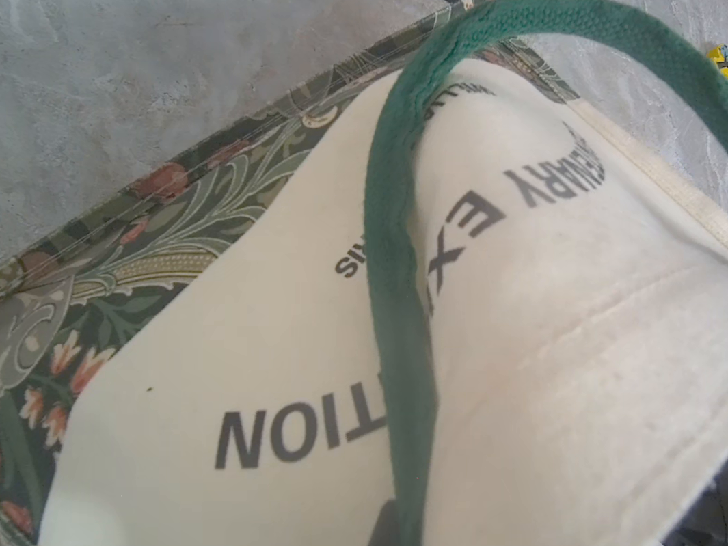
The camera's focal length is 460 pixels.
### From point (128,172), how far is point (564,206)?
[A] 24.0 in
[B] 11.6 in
B

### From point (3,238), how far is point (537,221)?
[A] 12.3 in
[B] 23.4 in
A

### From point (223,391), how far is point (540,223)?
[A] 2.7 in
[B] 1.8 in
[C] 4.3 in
C

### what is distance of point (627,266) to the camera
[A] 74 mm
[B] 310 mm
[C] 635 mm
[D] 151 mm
A

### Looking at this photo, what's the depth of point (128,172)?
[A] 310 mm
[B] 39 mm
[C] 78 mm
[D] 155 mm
A

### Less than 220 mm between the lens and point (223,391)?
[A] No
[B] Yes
B

